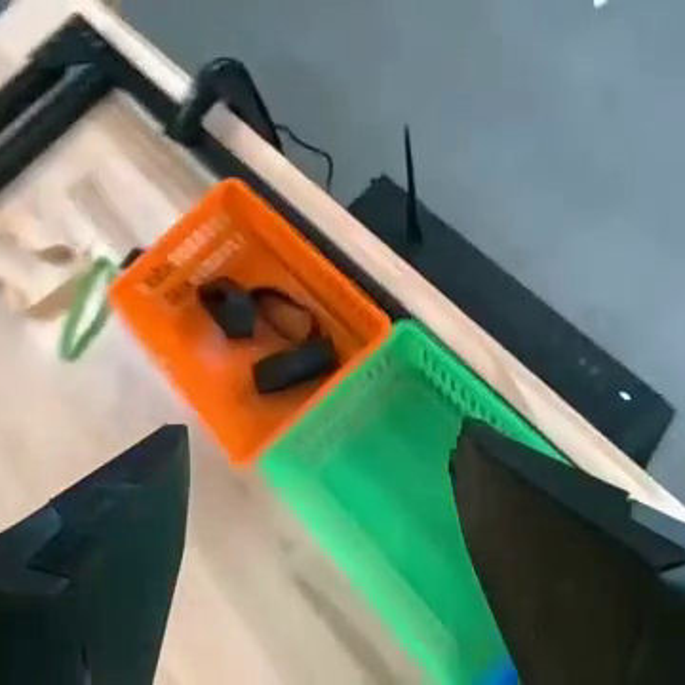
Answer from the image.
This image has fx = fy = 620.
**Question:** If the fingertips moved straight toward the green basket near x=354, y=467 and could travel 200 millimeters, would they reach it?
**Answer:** no

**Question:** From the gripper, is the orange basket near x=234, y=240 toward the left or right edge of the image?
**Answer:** left

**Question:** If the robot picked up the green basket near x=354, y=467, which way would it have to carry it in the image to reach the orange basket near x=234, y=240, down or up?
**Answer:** up

